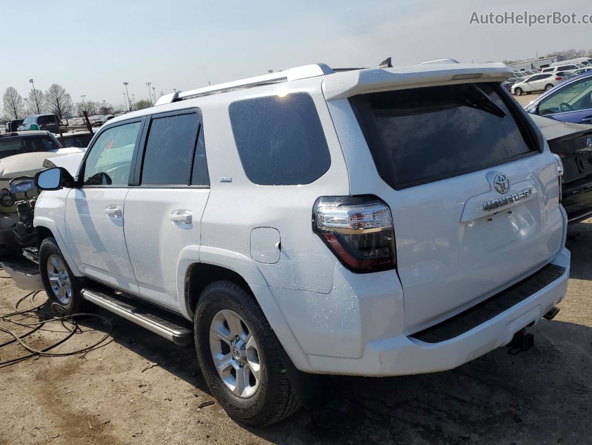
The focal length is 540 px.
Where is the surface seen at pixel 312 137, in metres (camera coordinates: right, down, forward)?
(0.08, -0.41, 2.66)

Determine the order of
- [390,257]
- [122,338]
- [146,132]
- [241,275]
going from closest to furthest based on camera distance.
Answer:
[390,257], [241,275], [146,132], [122,338]

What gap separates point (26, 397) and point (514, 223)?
3540 mm

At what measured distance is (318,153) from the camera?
2618 mm

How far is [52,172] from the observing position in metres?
4.55

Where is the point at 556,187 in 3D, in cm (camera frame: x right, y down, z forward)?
(156, -21, 325)

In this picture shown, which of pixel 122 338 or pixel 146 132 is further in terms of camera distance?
pixel 122 338

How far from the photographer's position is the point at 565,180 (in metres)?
5.21

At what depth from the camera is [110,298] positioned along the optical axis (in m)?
4.50

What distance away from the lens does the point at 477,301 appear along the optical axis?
9.12ft

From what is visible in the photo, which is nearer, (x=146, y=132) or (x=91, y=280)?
(x=146, y=132)

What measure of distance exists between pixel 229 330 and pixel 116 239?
1.42 m

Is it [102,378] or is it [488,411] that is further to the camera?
[102,378]

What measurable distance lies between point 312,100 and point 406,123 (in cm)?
47

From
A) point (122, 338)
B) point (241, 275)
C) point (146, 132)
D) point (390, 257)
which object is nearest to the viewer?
point (390, 257)

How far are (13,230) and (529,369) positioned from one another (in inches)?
267

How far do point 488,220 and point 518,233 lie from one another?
29cm

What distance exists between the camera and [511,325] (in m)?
2.77

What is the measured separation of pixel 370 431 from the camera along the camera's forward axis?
303 centimetres

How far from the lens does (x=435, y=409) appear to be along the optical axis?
3.16 metres

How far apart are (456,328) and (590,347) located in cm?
167

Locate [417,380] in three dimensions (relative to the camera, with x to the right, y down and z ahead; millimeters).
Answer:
(795, 1036, 3520)

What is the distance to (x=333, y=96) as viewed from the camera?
2577mm
